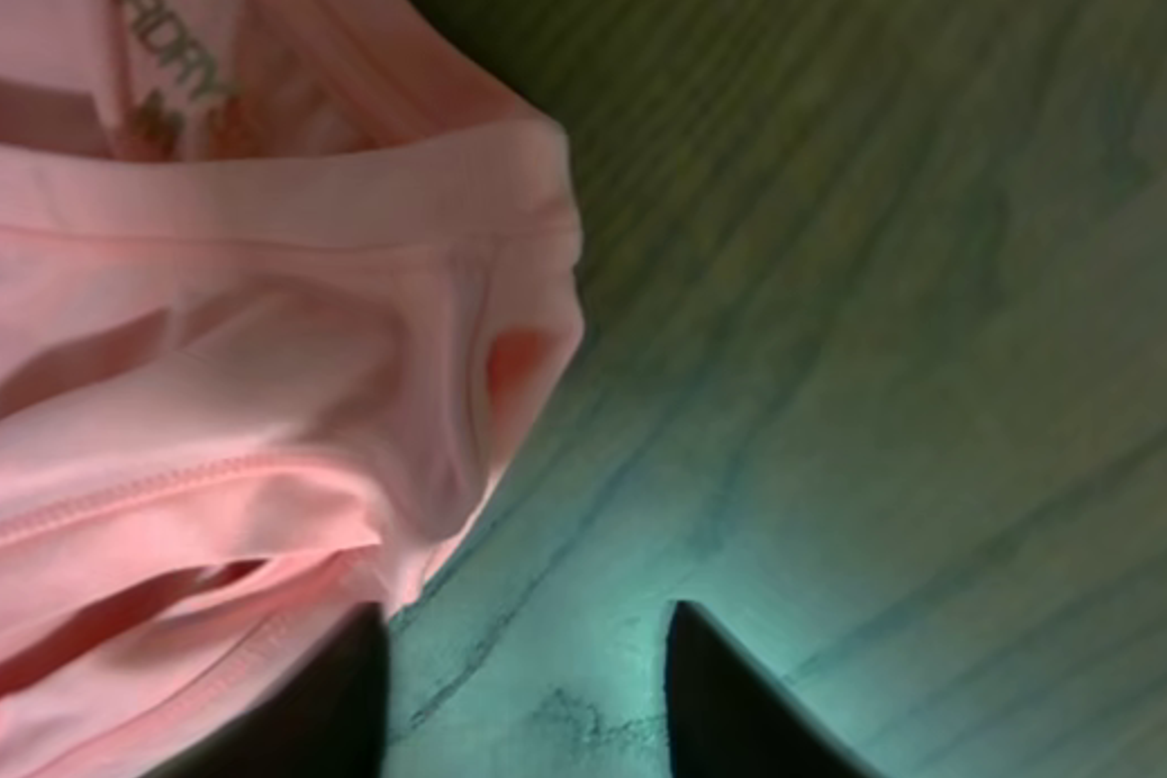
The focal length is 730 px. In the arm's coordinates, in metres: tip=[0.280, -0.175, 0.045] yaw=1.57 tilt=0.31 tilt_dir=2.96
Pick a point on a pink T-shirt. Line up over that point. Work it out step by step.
Pink T-shirt: at (196, 216)
Spot straight below the gripper: (511, 524)
Error right in the image ≈ -0.057 m
Error up in the image ≈ 0.061 m
Image right, in the arm's axes = (cos(yaw), sin(yaw)) = (cos(1.57), sin(1.57)) = (0.001, 1.000)
Image up, in the arm's axes = (-sin(yaw), cos(yaw)) = (-1.000, 0.001)
Move = error right × image right + error up × image up = -0.057 × (0.001, 1.000) + 0.061 × (-1.000, 0.001) = (-0.061, -0.057) m
Goal = tip + move = (0.280, -0.175) + (-0.061, -0.057) = (0.219, -0.232) m
Length of the move = √((-0.061)² + (-0.057)²) = 0.083 m
Lined up before the move (within 0.02 m)? 0.083 ≥ 0.02, so no
